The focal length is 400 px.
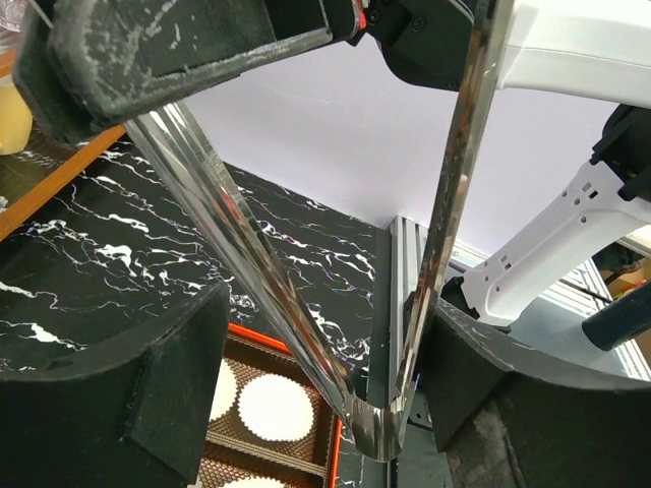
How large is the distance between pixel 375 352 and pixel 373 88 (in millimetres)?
410

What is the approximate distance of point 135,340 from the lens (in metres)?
0.092

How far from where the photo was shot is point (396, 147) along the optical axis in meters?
0.701

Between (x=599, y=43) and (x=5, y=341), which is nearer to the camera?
(x=599, y=43)

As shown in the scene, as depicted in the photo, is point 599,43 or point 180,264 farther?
point 180,264

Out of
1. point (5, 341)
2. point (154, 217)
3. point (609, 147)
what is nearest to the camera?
point (609, 147)

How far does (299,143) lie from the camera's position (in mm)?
710

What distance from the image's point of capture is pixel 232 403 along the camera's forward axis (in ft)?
1.278

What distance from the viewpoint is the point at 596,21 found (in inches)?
8.53

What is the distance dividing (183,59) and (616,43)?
25.9 cm

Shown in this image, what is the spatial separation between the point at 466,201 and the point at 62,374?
76.9cm

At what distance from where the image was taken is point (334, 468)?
0.360 metres

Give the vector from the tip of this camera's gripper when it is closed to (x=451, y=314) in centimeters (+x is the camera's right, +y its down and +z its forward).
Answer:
(3.8, 0.0, -3.3)

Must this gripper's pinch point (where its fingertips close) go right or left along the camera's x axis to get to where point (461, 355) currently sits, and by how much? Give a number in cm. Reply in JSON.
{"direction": "right", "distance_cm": 3.3}

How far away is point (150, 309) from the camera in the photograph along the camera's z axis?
0.450 meters

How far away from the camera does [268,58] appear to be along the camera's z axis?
0.325 ft

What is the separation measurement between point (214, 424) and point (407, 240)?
494 millimetres

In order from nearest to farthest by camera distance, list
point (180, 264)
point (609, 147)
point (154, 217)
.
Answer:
point (609, 147) < point (180, 264) < point (154, 217)

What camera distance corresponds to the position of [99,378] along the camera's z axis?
0.065 meters

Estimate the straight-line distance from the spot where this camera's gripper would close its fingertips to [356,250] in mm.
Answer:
524

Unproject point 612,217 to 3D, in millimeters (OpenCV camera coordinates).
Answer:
(251, -27, 345)

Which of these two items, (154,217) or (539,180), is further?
(539,180)

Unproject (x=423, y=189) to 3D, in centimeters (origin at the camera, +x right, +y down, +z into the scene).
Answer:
(18.3, -11.0, 75.1)

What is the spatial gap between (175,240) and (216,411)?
0.245 metres

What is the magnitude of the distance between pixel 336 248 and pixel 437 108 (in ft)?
0.932

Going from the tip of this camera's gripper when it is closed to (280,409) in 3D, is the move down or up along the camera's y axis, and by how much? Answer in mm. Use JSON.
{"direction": "down", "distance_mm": 146}

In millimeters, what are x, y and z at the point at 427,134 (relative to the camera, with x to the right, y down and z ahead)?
(173, -194, 678)
